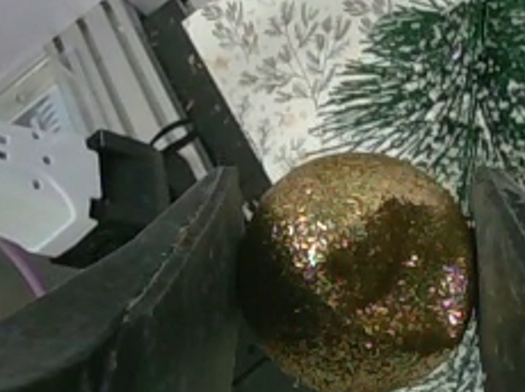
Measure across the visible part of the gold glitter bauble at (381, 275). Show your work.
True span ≈ 2.5 cm
Opposite edges: (238, 275), (473, 275)
Span in the image = 473 - 238 = 235 px
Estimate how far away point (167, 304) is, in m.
0.09
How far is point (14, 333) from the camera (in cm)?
7.9
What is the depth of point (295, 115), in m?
0.70
